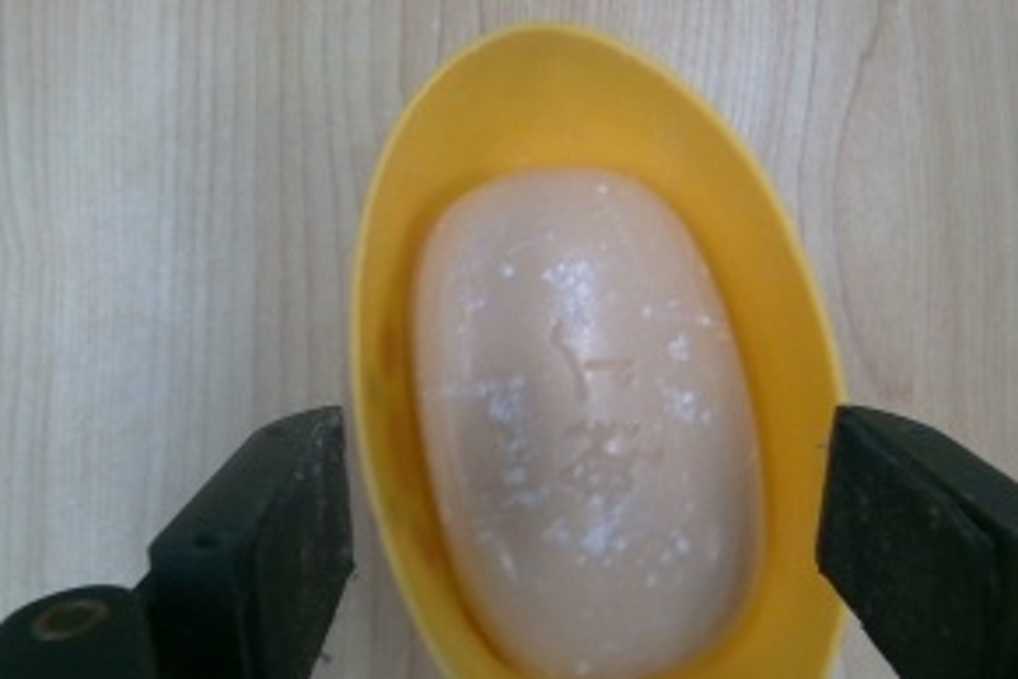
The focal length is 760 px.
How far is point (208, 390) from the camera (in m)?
0.176
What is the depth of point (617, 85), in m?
0.133
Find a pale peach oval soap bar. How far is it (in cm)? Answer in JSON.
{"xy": [592, 453], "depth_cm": 12.1}
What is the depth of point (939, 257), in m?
0.177
